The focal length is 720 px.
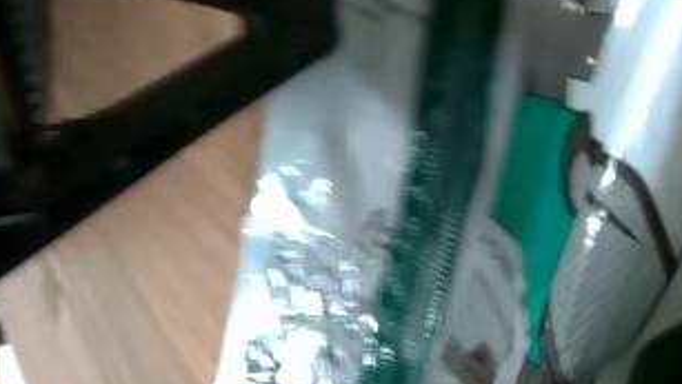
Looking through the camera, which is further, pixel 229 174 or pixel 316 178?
pixel 229 174

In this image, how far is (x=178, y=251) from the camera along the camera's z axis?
259 mm

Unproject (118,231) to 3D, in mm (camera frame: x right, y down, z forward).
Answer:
(-91, 17, 319)

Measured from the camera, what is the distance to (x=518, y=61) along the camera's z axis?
0.093m

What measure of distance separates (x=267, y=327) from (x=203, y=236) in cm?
6.1

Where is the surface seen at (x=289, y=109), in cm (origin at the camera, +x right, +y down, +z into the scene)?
(-1.1, -1.9, 16.8)

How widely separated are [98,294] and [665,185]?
335 millimetres

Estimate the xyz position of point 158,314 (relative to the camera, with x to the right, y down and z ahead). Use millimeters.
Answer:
(-67, 46, 286)

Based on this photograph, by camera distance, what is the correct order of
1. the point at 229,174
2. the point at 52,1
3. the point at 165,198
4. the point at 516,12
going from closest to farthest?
1. the point at 516,12
2. the point at 229,174
3. the point at 165,198
4. the point at 52,1

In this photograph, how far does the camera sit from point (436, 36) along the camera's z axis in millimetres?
115

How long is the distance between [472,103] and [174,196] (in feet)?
0.546

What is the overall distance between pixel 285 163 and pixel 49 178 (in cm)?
5.7

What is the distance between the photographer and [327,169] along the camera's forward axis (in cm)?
15.5

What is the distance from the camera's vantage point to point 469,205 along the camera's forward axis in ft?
0.354

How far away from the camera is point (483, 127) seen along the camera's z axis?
102 mm

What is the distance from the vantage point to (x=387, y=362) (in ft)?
0.442

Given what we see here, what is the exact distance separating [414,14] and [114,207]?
0.750ft

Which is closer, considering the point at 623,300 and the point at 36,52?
the point at 623,300

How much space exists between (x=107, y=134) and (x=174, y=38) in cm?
10.7

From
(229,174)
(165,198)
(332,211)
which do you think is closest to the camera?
(332,211)

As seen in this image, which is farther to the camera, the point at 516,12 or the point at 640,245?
the point at 516,12

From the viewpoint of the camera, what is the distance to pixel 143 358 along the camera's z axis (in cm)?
31.6

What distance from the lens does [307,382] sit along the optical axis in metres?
0.163
